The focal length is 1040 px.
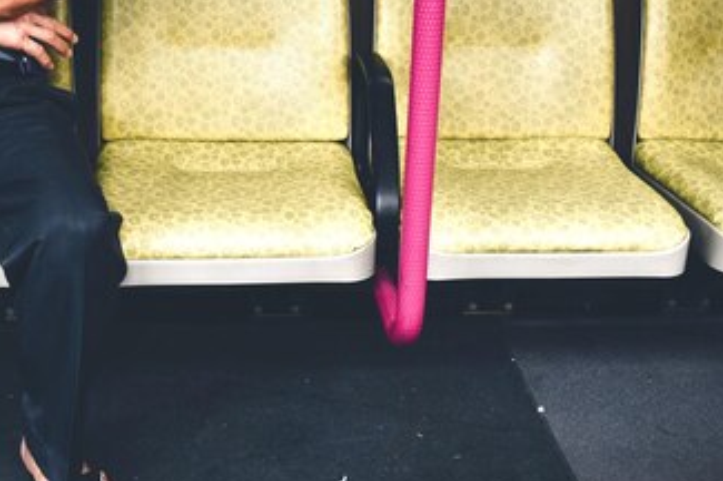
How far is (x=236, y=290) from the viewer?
245 centimetres

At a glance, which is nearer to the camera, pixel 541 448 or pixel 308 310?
pixel 541 448

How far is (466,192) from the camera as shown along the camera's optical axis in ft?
6.19

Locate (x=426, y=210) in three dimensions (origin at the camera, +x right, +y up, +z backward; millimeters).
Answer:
(96, 45, -1566)

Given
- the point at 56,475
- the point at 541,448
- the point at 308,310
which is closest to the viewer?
the point at 56,475

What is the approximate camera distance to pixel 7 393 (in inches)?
85.0

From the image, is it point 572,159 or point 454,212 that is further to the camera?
point 572,159

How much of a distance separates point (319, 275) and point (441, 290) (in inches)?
34.6

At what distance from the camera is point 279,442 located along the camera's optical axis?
6.69 feet

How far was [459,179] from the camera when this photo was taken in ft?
6.47

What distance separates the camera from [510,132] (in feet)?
7.40

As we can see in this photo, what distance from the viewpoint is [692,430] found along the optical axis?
216 centimetres

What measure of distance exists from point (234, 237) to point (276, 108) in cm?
54

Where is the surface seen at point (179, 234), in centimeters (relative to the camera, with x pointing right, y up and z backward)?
(-30, 1, -166)

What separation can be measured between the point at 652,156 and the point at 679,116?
17 centimetres

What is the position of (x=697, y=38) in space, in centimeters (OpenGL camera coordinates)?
(73, 44, -230)

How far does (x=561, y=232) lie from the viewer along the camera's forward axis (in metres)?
1.78

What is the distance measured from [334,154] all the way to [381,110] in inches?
8.2

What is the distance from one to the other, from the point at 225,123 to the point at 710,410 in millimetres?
1187

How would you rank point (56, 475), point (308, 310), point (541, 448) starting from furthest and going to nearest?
point (308, 310) > point (541, 448) > point (56, 475)

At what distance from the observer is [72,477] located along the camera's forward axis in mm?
1705

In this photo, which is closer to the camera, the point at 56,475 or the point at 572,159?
the point at 56,475

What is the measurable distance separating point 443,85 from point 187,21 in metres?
0.55
